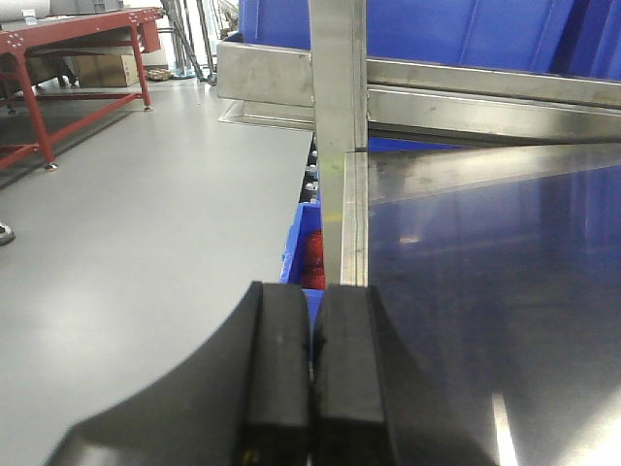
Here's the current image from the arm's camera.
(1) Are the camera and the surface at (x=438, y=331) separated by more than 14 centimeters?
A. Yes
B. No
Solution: A
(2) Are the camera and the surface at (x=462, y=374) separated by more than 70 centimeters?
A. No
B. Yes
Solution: A
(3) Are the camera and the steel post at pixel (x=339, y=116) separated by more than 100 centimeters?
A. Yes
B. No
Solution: B
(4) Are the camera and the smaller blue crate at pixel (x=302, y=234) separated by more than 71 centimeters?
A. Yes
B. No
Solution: A
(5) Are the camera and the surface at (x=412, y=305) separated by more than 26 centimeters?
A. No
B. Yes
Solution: B
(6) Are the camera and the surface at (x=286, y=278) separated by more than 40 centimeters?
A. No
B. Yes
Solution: B
